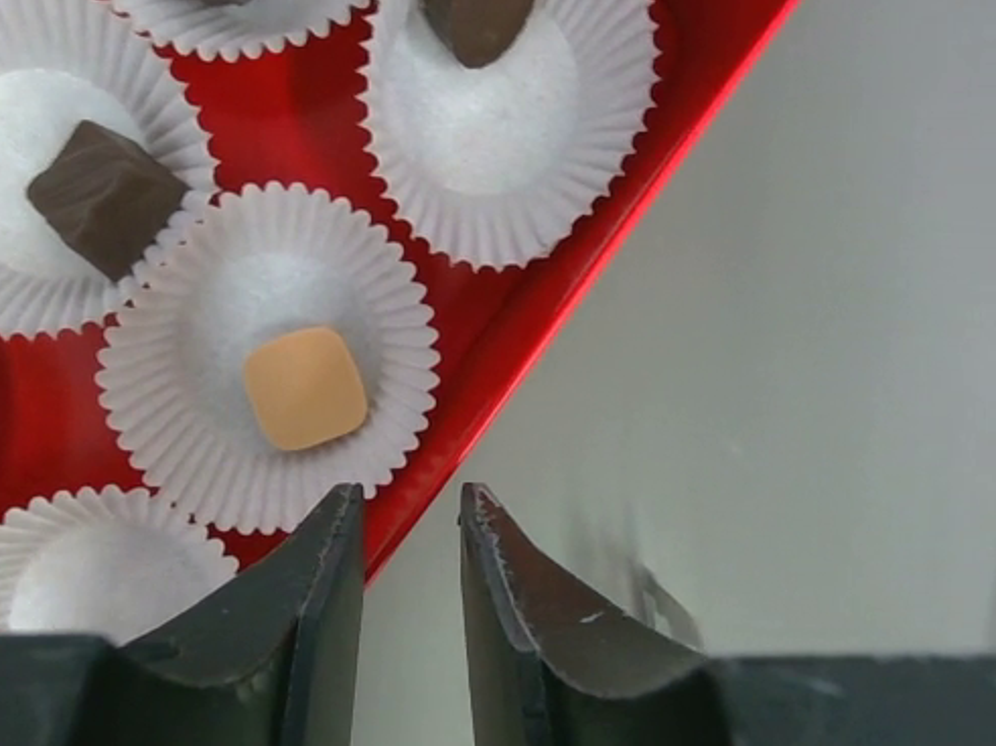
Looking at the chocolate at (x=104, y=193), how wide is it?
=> The real-world width of the chocolate at (x=104, y=193) is close to 25 mm.
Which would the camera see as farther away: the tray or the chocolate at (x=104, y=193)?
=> Out of the tray and the chocolate at (x=104, y=193), the one further from the camera is the tray.
